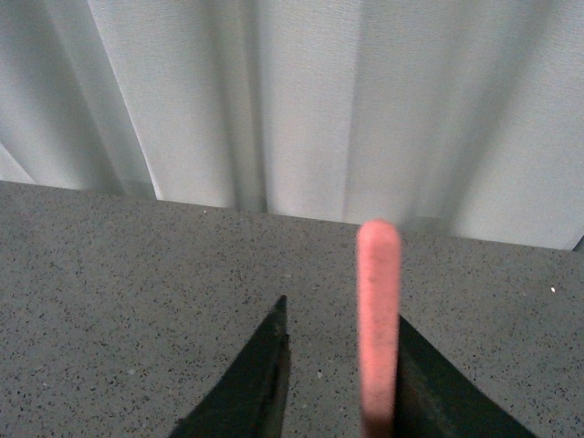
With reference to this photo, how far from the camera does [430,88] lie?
28.1 centimetres

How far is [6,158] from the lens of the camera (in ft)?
1.287

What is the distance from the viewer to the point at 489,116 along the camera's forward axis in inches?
11.57

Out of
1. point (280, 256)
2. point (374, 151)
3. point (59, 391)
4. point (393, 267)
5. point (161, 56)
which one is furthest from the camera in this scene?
point (280, 256)

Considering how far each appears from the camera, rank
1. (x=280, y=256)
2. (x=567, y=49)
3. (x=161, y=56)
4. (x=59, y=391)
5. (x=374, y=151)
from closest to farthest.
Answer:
(x=567, y=49) → (x=59, y=391) → (x=161, y=56) → (x=374, y=151) → (x=280, y=256)

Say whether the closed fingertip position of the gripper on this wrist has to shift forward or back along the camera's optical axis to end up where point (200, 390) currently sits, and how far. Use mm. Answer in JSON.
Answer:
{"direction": "forward", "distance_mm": 151}

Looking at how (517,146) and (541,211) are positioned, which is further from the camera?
(541,211)

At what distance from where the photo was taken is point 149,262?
0.335 meters

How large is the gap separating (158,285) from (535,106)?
1.081ft

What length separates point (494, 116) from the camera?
0.290m

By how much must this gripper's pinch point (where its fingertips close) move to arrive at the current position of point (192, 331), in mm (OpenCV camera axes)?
(-86, 62, 184)

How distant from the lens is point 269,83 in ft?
0.972

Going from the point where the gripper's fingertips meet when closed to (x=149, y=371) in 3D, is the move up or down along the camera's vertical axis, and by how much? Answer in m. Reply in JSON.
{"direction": "down", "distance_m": 0.085}

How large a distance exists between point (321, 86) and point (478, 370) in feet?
0.789

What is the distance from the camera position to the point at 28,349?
27.4 cm

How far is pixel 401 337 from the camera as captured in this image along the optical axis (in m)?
0.077

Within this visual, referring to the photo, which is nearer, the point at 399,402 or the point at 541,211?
the point at 399,402

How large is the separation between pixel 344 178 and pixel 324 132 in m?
0.051

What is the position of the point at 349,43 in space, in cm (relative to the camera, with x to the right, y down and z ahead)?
(3.9, -12.4, 24.8)

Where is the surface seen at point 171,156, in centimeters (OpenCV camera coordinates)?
(-11.8, -6.5, 35.3)

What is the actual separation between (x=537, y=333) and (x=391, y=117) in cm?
20.7

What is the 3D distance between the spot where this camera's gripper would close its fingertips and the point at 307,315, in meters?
0.202

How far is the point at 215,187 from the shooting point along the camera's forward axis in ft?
1.258

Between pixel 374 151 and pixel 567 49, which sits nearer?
pixel 567 49

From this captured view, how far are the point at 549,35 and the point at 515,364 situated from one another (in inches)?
8.98

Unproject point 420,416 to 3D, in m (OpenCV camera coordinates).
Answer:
(0.023, 0.034, 0.064)

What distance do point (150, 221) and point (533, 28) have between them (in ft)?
1.186
